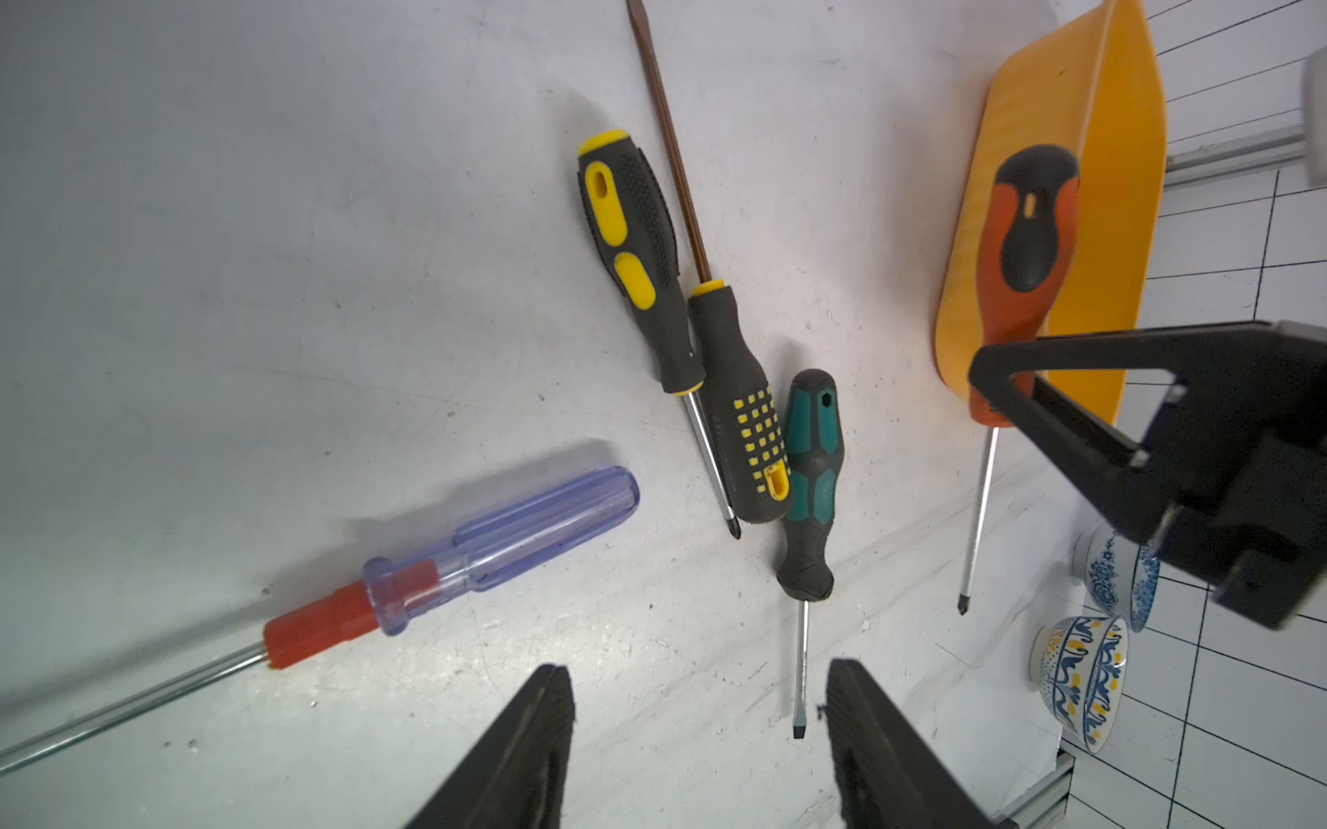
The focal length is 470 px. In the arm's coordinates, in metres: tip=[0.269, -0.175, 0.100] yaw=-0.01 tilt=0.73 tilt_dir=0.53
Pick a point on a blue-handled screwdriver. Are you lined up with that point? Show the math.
Blue-handled screwdriver: pixel (503, 532)
Going straight down, the gripper lands at: (551, 562)
Error right in the image ≈ -0.014 m
Error up in the image ≈ 0.012 m
Image right, in the arm's axes = (cos(yaw), sin(yaw)) = (cos(-0.01), sin(-0.01)) = (1.000, -0.010)
Image up, in the arm's axes = (-sin(yaw), cos(yaw)) = (0.010, 1.000)
Move = error right × image right + error up × image up = -0.014 × (1.000, -0.010) + 0.012 × (0.010, 1.000) = (-0.014, 0.012) m
Target = tip + move = (0.269, -0.175) + (-0.014, 0.012) = (0.255, -0.163) m
Distance to move = √((-0.014)² + 0.012²) = 0.018 m
Lined up (within 0.02 m)? 0.018 < 0.02, so yes
